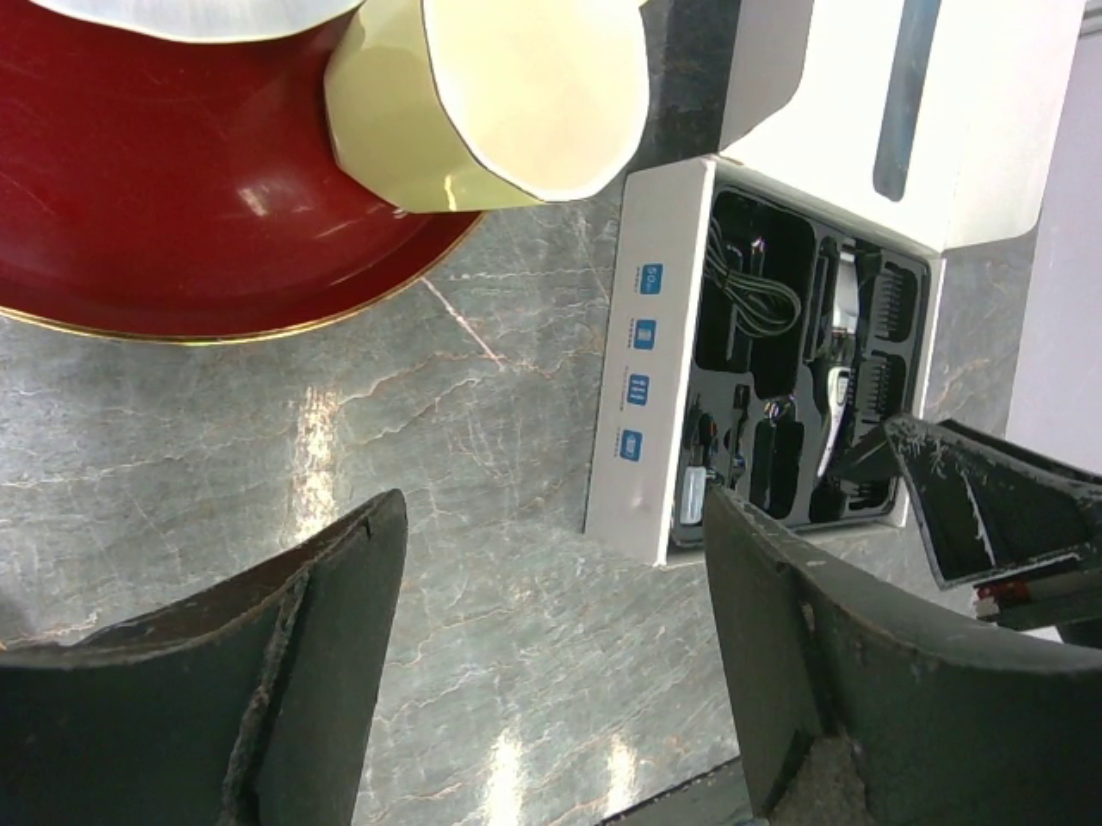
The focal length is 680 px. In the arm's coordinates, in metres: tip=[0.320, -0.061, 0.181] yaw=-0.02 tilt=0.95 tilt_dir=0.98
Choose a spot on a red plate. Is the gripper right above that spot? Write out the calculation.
Red plate: at (178, 202)
Spot straight below the gripper: (315, 419)
Offset right in the picture ≈ -0.047 m
Offset up in the picture ≈ 0.084 m
Picture right, in the arm's axes = (cos(yaw), sin(yaw)) = (cos(-0.02), sin(-0.02)) = (1.000, -0.020)
Picture up, in the arm's axes = (-sin(yaw), cos(yaw)) = (0.020, 1.000)
Move = offset right * picture right + offset up * picture up = -0.047 * (1.000, -0.020) + 0.084 * (0.020, 1.000) = (-0.045, 0.085) m
New position = tip + move = (0.320, -0.061) + (-0.045, 0.085) = (0.275, 0.024) m
Length of the move = sqrt((-0.045)^2 + 0.085^2) = 0.096 m
Lined up (within 0.02 m)? 0.096 >= 0.02, so no
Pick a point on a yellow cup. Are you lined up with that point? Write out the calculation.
Yellow cup: at (469, 104)
Spot straight below the gripper: (315, 419)
Offset right in the picture ≈ 0.010 m
Offset up in the picture ≈ 0.098 m
Picture right, in the arm's axes = (cos(yaw), sin(yaw)) = (cos(-0.02), sin(-0.02)) = (1.000, -0.020)
Picture up, in the arm's axes = (-sin(yaw), cos(yaw)) = (0.020, 1.000)
Move = offset right * picture right + offset up * picture up = 0.010 * (1.000, -0.020) + 0.098 * (0.020, 1.000) = (0.012, 0.098) m
New position = tip + move = (0.320, -0.061) + (0.012, 0.098) = (0.332, 0.037) m
Length of the move = sqrt(0.012^2 + 0.098^2) = 0.099 m
Lined up (within 0.02 m)? 0.099 >= 0.02, so no
